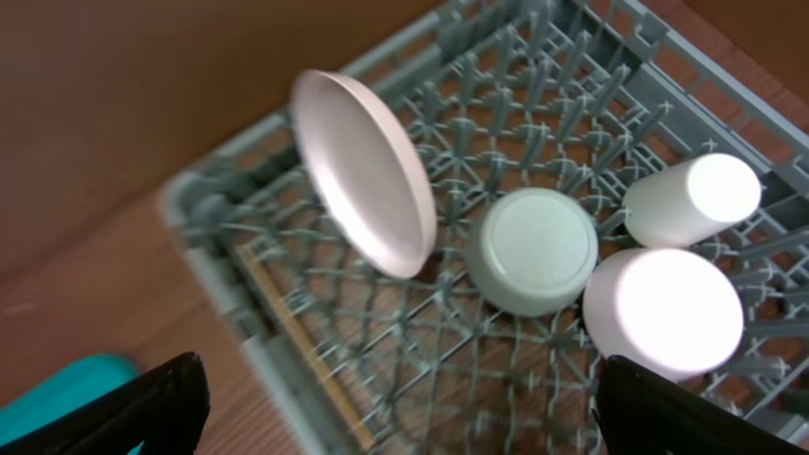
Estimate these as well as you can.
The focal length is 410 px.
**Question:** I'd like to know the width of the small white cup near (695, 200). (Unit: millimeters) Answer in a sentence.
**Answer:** In reality, the small white cup near (695, 200) is 64 millimeters wide.

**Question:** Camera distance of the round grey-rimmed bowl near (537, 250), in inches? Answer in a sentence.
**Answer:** Seen from the camera, the round grey-rimmed bowl near (537, 250) lies at a depth of 13.5 inches.

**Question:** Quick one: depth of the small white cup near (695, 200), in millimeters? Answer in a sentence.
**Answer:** The camera sees the small white cup near (695, 200) at a depth of 316 millimeters.

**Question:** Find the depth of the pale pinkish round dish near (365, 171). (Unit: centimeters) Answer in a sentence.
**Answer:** The z-distance from the camera to the pale pinkish round dish near (365, 171) is 35.2 centimeters.

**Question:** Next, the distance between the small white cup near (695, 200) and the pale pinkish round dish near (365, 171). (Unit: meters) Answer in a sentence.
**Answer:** A straight line from the small white cup near (695, 200) to the pale pinkish round dish near (365, 171) would be 0.263 meters long.

